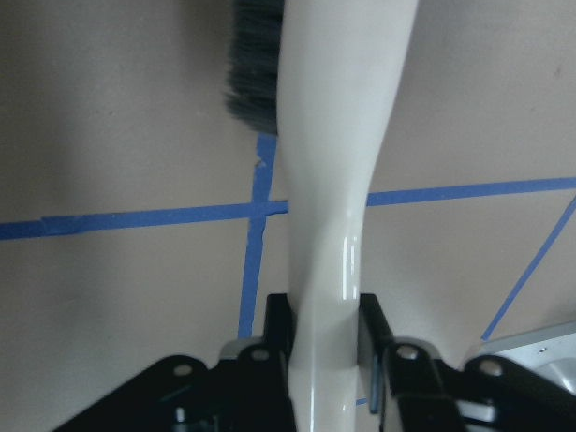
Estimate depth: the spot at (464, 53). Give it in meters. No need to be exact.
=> About 0.21 meters from the camera.
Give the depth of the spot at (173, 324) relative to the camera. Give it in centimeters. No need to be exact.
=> Looks like 27 centimeters.
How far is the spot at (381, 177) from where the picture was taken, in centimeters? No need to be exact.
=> 25 centimeters from the camera.
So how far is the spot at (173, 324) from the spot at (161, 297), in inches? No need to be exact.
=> 1 inch or so.
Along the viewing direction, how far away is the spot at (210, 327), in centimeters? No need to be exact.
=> The spot at (210, 327) sits about 28 centimeters away.
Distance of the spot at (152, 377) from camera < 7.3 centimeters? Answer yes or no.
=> No
